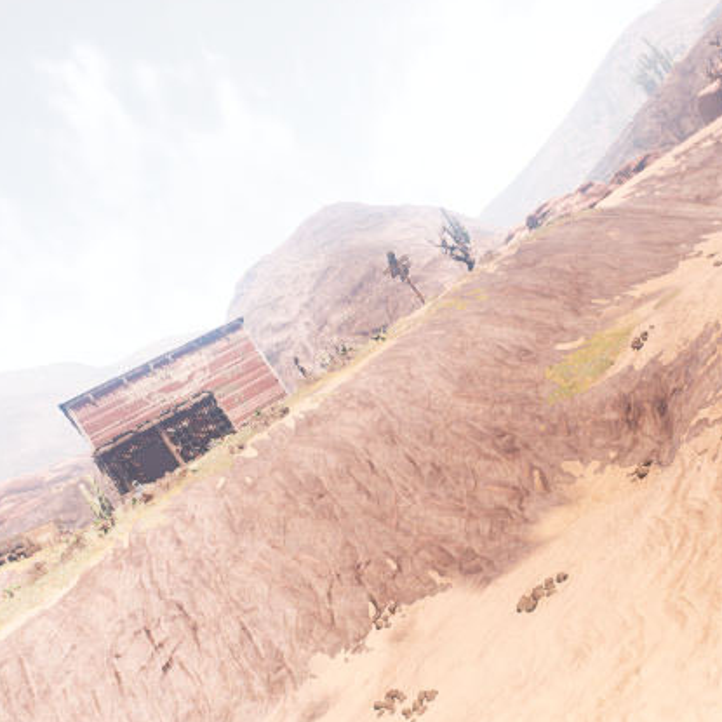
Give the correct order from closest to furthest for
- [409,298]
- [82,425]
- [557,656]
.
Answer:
[557,656], [82,425], [409,298]

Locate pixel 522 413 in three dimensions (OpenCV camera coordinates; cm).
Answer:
(387, 127, 1295)

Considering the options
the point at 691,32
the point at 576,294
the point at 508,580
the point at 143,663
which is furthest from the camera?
the point at 691,32

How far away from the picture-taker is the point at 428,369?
15.5 meters

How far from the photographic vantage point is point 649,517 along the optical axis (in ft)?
21.0

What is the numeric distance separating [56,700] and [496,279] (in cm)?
1674

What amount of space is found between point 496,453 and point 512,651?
6.51 metres

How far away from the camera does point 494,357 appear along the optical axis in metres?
15.4

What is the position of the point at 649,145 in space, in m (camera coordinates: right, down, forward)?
(32.08, -23.68, 61.12)

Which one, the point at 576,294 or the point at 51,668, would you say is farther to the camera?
the point at 576,294

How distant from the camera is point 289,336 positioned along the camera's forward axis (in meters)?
63.7

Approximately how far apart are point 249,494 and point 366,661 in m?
5.42

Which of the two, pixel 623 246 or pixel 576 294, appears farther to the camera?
pixel 623 246

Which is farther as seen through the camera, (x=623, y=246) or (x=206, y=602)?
(x=623, y=246)

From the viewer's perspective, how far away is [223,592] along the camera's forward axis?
1183 centimetres

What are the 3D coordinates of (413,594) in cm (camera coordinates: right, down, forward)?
(102, 449, 1037)

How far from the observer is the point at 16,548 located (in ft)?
76.3

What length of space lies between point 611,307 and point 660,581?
11140 millimetres

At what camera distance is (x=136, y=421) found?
2976 cm

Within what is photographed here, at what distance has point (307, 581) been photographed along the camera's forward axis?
11.6 m

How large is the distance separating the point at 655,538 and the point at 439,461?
23.2ft

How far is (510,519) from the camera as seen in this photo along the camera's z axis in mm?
10904

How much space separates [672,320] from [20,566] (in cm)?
2308
